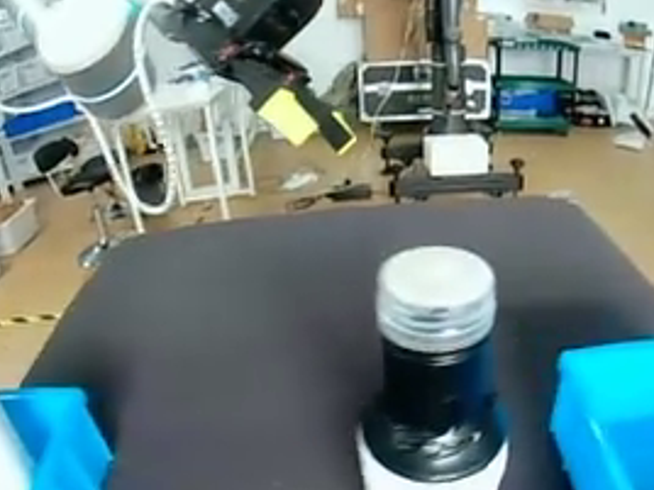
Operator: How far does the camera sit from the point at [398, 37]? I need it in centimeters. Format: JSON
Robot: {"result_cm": 374.0}
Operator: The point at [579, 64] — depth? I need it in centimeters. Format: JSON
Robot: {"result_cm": 401.8}
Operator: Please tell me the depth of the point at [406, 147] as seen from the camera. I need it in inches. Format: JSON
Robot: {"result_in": 116.2}
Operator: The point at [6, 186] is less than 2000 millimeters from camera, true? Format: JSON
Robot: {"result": false}
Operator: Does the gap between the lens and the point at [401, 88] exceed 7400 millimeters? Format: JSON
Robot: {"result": false}
